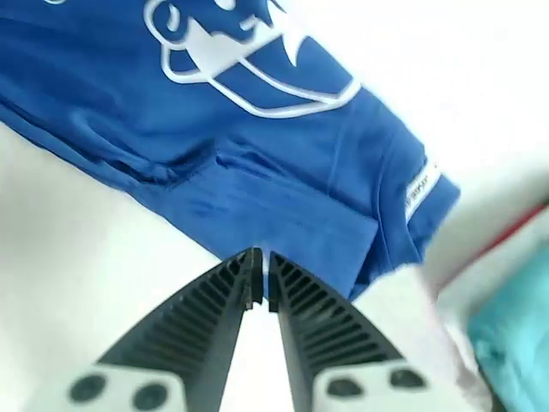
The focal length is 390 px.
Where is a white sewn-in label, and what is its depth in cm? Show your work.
Pixel: (420, 188)
Opposite edges: (405, 207), (437, 165)
Apparent size = sqrt((437 - 405)^2 + (207 - 165)^2) = 53 px
Actual size ≈ 3.1 cm
Distance = focal length * actual size / apparent size = 390 * 3.1 / 53 = 22.8 cm
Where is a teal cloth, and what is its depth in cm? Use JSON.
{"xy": [509, 328], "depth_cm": 17.5}
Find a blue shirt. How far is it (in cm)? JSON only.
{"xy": [204, 107], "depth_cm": 21.4}
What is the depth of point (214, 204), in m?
0.22
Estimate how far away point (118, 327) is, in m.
0.24
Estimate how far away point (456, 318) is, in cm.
21.8
